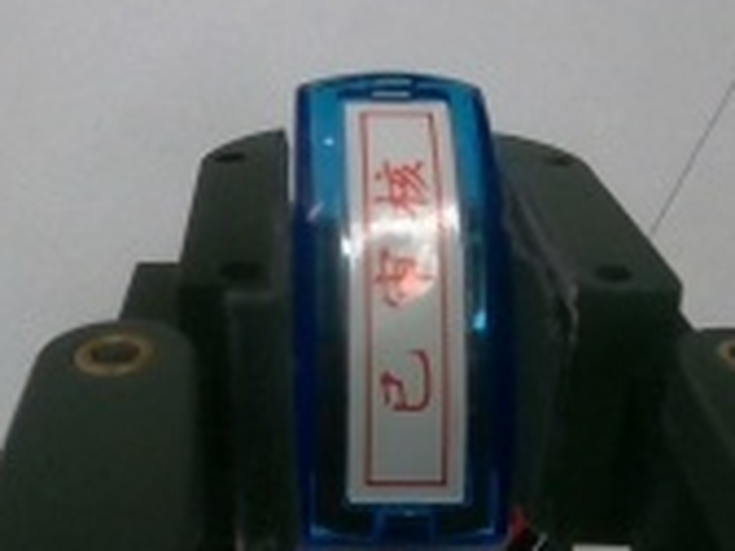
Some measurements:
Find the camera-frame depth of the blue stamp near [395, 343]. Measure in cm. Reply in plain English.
The blue stamp near [395, 343] has a depth from the camera of 9.7 cm.
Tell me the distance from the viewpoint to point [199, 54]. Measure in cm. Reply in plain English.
The range from the camera to point [199, 54] is 16.8 cm.
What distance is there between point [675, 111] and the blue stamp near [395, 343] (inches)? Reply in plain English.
Measured in 3D, the distance from point [675, 111] to the blue stamp near [395, 343] is 4.0 in.
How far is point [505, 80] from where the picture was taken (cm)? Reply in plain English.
Along the camera's viewing axis, point [505, 80] is 17.3 cm out.
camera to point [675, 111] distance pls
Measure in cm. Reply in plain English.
The estimated depth of point [675, 111] from the camera is 17.5 cm.
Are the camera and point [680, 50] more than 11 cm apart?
Yes
